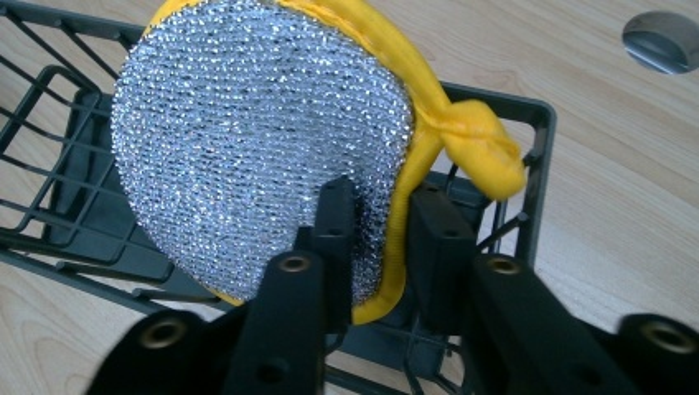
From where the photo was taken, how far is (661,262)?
7.28 inches

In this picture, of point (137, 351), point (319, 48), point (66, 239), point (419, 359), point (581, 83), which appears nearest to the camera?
point (137, 351)

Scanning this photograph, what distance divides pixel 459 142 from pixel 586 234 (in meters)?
0.148

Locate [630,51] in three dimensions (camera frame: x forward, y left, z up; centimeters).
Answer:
(23.5, -18.6, 9.6)

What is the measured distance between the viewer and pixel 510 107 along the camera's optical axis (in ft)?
0.394

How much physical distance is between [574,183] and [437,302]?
0.551 feet

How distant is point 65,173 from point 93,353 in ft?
0.332

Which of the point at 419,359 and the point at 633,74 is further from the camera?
the point at 633,74

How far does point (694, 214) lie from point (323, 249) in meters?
0.224

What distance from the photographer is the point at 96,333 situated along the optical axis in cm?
19.9

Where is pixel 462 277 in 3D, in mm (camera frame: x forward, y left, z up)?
(76, -24, -17)

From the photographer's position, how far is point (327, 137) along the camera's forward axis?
96mm

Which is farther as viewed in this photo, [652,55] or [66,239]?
[652,55]

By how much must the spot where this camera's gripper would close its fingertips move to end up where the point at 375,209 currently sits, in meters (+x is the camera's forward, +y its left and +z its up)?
(-0.012, 0.002, 0.003)

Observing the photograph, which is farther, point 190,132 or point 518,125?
point 518,125

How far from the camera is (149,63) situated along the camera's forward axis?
97 millimetres

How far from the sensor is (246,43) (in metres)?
0.090

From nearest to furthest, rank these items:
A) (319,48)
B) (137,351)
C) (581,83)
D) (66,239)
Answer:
(137,351) < (319,48) < (66,239) < (581,83)

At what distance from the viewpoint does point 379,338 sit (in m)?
0.172

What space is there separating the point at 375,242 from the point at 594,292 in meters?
0.147

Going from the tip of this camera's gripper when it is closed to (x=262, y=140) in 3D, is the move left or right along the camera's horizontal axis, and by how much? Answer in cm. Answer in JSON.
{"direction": "left", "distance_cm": 3.3}

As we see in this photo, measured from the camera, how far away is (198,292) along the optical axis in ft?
0.617

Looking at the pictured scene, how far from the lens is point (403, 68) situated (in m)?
0.089

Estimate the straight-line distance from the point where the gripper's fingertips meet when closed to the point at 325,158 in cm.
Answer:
2.7

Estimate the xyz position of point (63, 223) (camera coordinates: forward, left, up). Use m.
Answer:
(0.196, 0.158, -0.014)

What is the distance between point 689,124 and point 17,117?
0.364 meters

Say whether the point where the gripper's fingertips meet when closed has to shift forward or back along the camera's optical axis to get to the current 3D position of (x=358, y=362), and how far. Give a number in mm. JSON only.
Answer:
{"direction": "forward", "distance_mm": 70}
